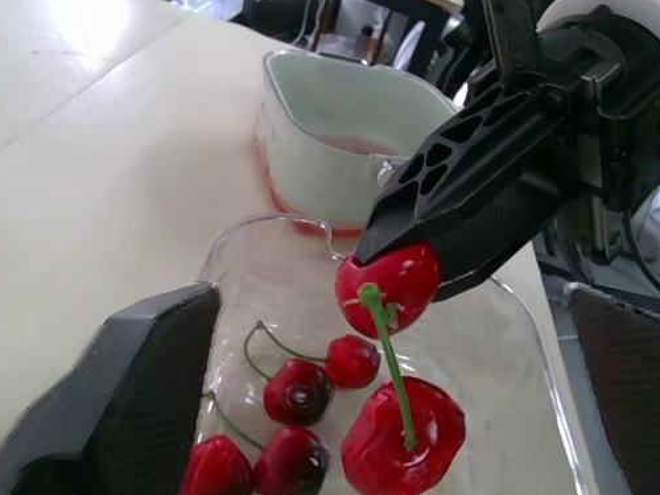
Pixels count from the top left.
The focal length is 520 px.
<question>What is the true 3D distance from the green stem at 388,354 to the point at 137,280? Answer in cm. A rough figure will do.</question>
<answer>Just about 20cm.</answer>
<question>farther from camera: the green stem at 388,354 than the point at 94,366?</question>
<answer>Yep.</answer>
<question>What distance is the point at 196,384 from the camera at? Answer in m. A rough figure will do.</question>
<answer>It's roughly 0.09m from the lens.</answer>
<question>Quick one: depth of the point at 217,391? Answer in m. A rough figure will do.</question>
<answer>Its depth is about 0.24m.</answer>
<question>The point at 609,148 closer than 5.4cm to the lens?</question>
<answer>Nope.</answer>
